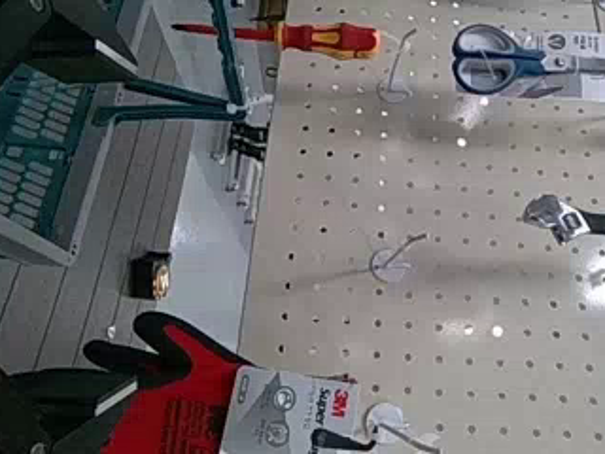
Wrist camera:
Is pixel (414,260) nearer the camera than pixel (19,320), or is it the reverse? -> Pixel (414,260).
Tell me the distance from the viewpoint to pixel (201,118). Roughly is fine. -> 36 cm.
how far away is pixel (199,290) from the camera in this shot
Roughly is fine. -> 137 cm.
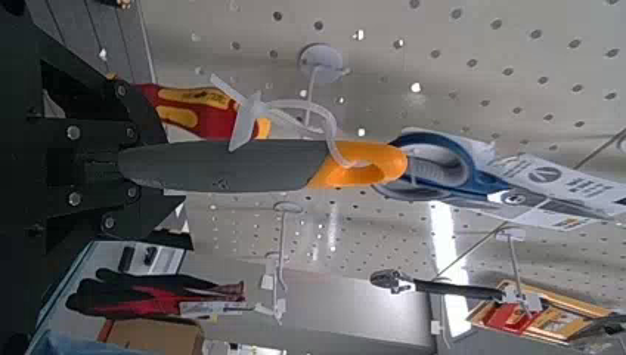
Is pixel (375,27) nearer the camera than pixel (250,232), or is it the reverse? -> Pixel (375,27).
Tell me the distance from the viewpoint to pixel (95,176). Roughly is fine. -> 10 cm.
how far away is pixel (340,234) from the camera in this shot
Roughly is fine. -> 44 cm.
